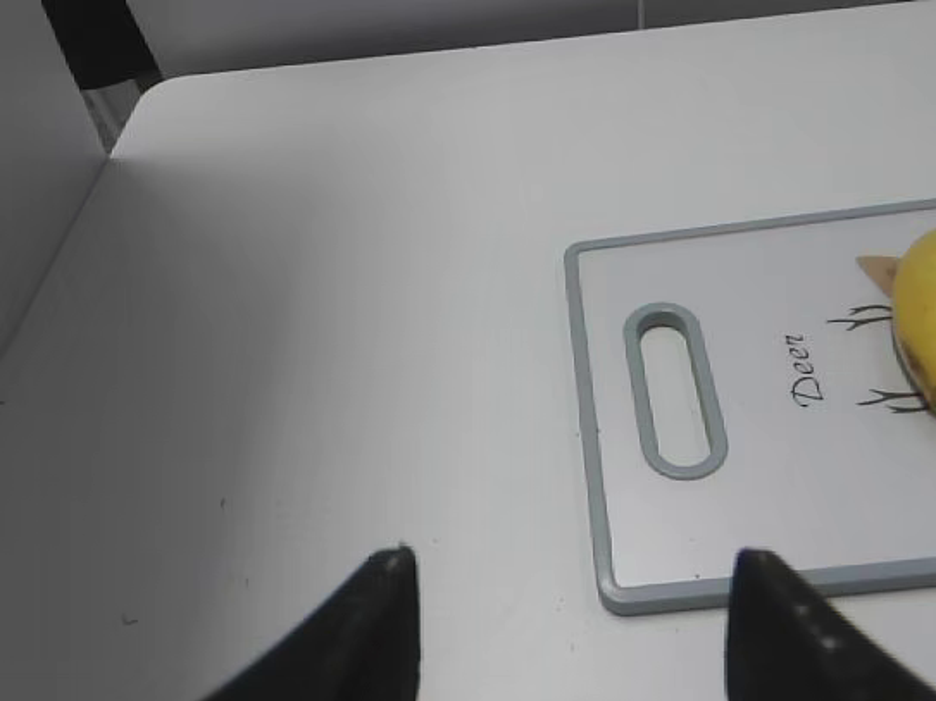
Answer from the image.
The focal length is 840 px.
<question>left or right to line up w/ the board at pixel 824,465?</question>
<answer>right</answer>
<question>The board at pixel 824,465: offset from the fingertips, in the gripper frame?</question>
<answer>11.6 cm to the right, 9.3 cm down and 24.4 cm forward</answer>
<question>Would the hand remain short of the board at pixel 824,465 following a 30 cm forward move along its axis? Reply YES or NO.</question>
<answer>NO</answer>
